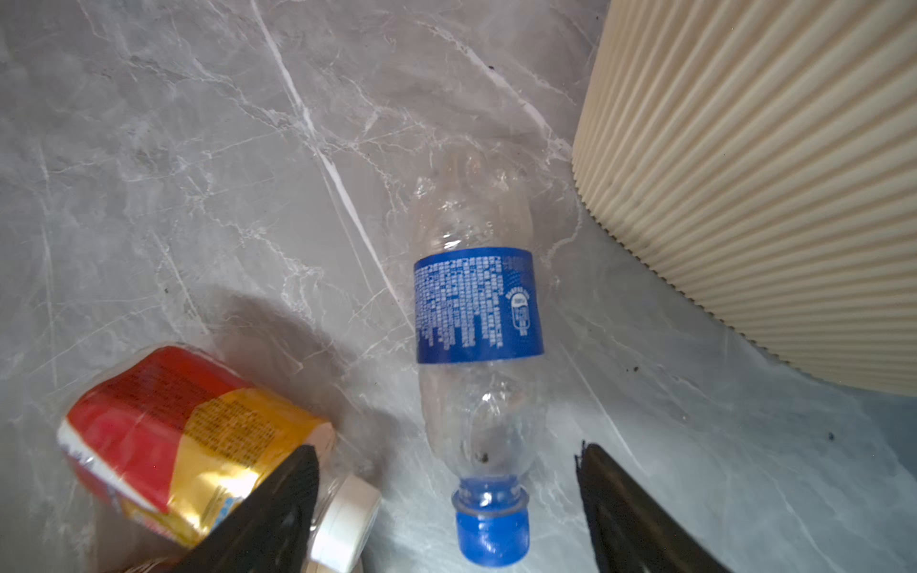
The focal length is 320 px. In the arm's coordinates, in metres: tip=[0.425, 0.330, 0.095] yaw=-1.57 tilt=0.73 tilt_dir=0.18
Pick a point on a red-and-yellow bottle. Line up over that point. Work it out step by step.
Red-and-yellow bottle: at (189, 436)
Where the gripper would land: (455, 440)
Offset right in the picture ~ -0.105 m
Offset up in the picture ~ 0.001 m
Picture right, in the arm's axes = (cos(yaw), sin(yaw)) = (cos(-1.57), sin(-1.57)) = (0.001, -1.000)
Picture up, in the arm's axes = (-sin(yaw), cos(yaw)) = (1.000, 0.001)
Move = offset right * picture right + offset up * picture up = -0.105 * (0.001, -1.000) + 0.001 * (1.000, 0.001) = (0.001, 0.105) m
Goal = tip + move = (0.425, 0.330) + (0.001, 0.105) = (0.426, 0.435) m
Length of the move = sqrt(0.001**2 + 0.105**2) = 0.105 m
Already lined up (within 0.02 m)? 0.105 >= 0.02, so no
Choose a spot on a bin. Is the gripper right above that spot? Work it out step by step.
Bin: at (744, 173)
Where the gripper would land: (455, 440)
Offset right in the picture ~ 0.089 m
Offset up in the picture ~ 0.075 m
Picture right, in the arm's axes = (cos(yaw), sin(yaw)) = (cos(-1.57), sin(-1.57)) = (0.001, -1.000)
Picture up, in the arm's axes = (-sin(yaw), cos(yaw)) = (1.000, 0.001)
Move = offset right * picture right + offset up * picture up = 0.089 * (0.001, -1.000) + 0.075 * (1.000, 0.001) = (0.075, -0.089) m
Goal = tip + move = (0.425, 0.330) + (0.075, -0.089) = (0.500, 0.241) m
Length of the move = sqrt(0.075**2 + (-0.089)**2) = 0.116 m
Lined up (within 0.02 m)? 0.116 >= 0.02, so no
